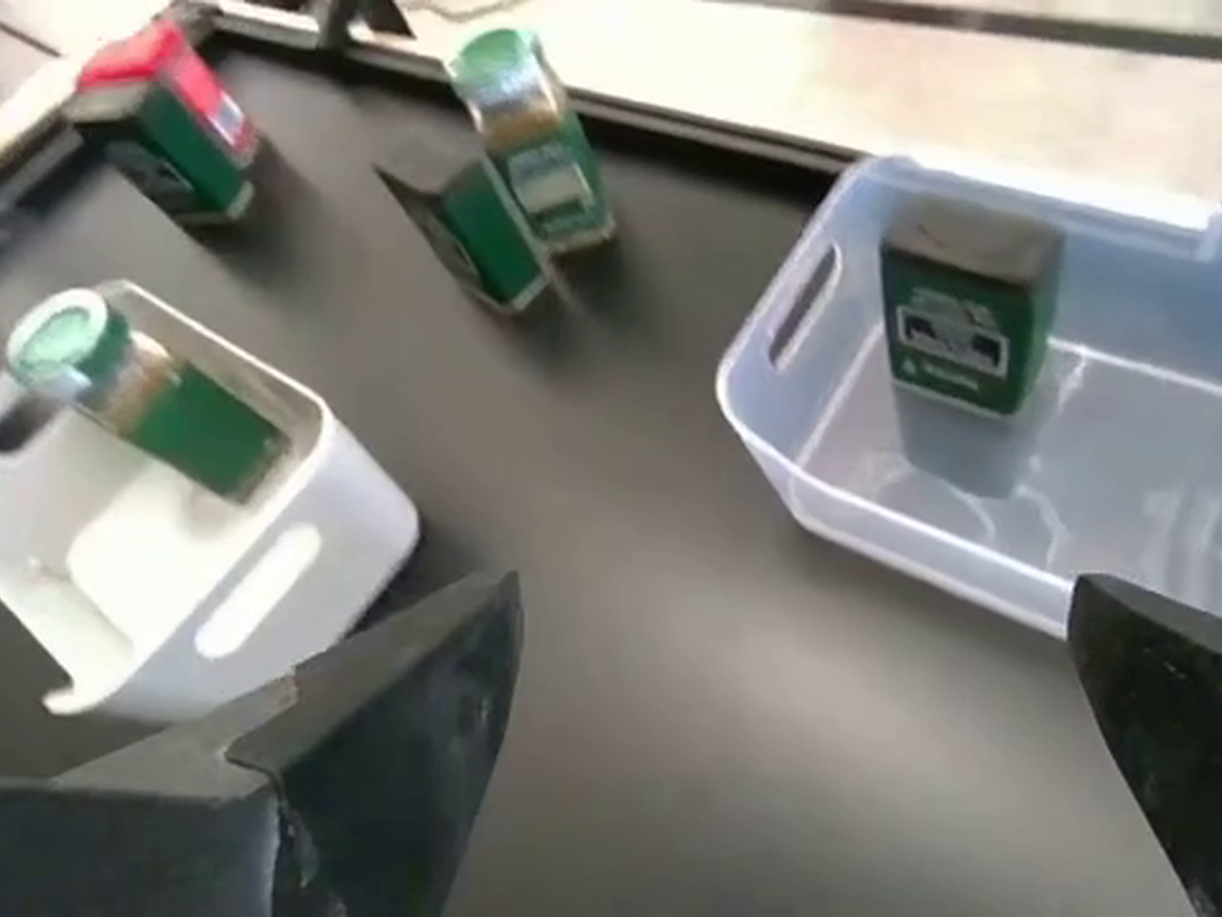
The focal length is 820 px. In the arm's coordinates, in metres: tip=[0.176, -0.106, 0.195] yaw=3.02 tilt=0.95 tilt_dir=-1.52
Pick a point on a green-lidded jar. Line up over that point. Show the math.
Green-lidded jar: at (82, 357)
Spot straight below the gripper: (894, 835)
Gap right in the image: about -0.290 m
Gap up in the image: about 0.165 m
Image right, in the arm's axes = (cos(yaw), sin(yaw)) = (cos(3.02), sin(3.02)) = (-0.993, 0.121)
Image up, in the arm's axes = (-sin(yaw), cos(yaw)) = (-0.121, -0.993)
Move = gap right * image right + gap up * image up = -0.290 * (-0.993, 0.121) + 0.165 * (-0.121, -0.993) = (0.268, -0.199) m
Goal = tip + move = (0.176, -0.106) + (0.268, -0.199) = (0.444, -0.305) m
Length of the move = sqrt(0.268^2 + (-0.199)^2) = 0.334 m
Lined up already (within 0.02 m)? 0.334 >= 0.02, so no
